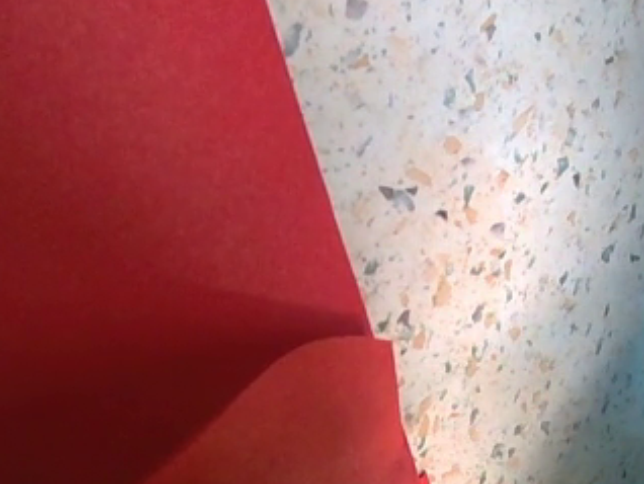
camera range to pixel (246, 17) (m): 0.072
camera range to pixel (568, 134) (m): 0.117
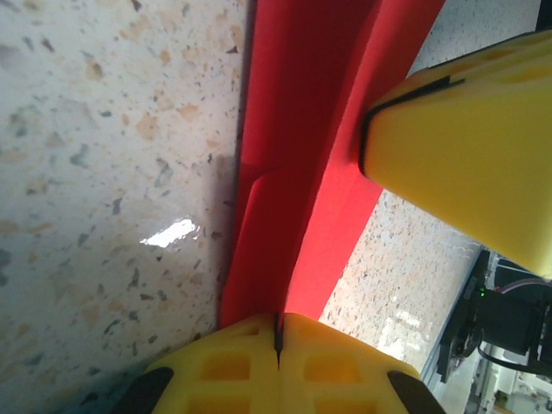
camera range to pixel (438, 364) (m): 0.364
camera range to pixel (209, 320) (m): 0.079
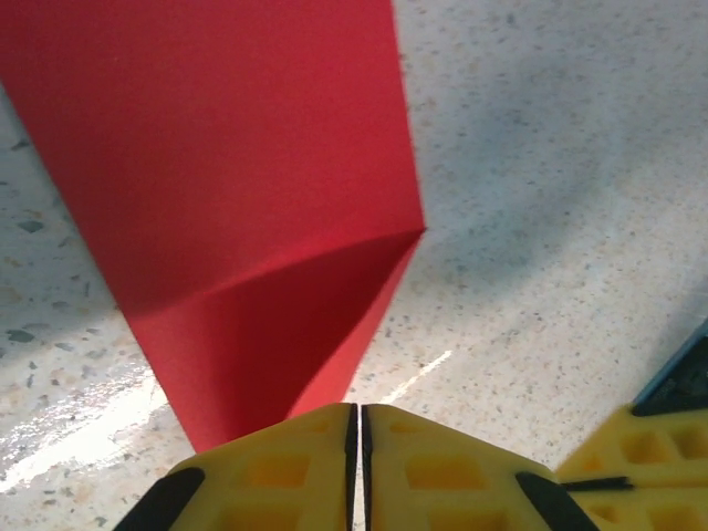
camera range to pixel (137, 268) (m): 0.111
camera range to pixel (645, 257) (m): 0.287
